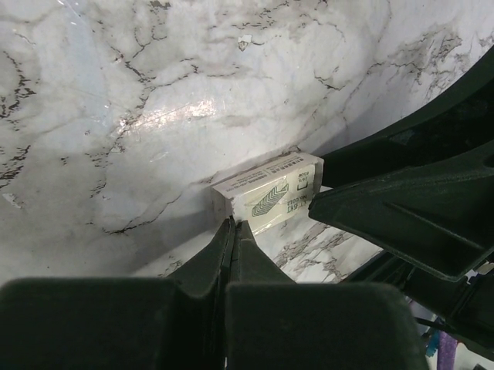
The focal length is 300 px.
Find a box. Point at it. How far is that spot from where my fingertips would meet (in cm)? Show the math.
Where the fingertips would meet: pixel (236, 226), depth ≈ 14.9 cm
Box: pixel (266, 194), depth ≈ 14.6 cm
Ahead = object depth - fingertip depth = 14.6 - 14.9 = -0.3 cm
Right of the fingertips ≈ 1.5 cm
Down from the fingertips ≈ -1.6 cm
Straight-line distance = sqrt(ahead^2 + right^2 + down^2) = sqrt((-0.3)^2 + 1.5^2 + (-1.6)^2) = 2.2 cm
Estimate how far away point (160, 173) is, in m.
0.12
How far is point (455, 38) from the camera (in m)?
0.24
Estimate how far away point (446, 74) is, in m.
0.26
